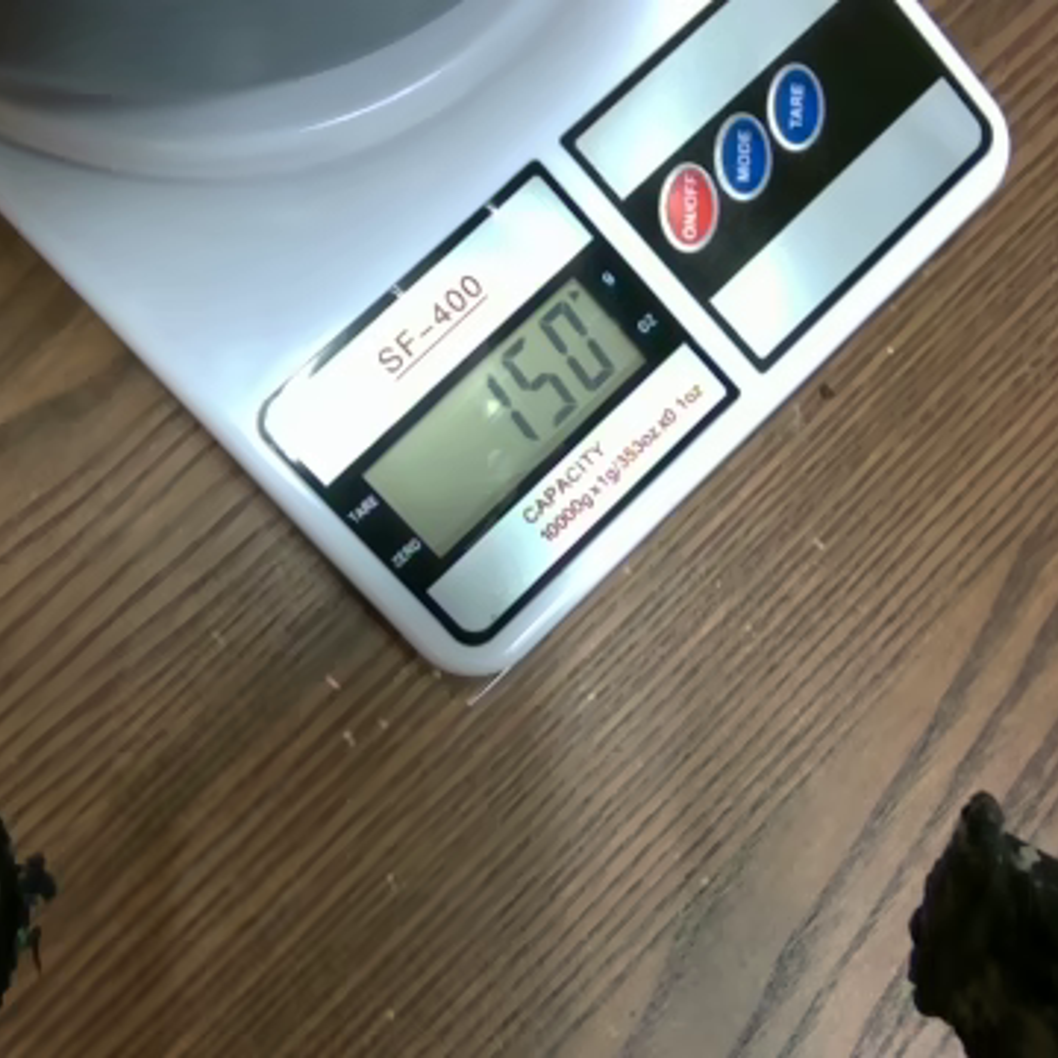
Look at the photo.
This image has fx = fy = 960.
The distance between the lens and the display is 7 in.
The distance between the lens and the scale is 7 in.
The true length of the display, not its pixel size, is 2 in.
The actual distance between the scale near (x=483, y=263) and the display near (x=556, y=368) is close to 1 in.
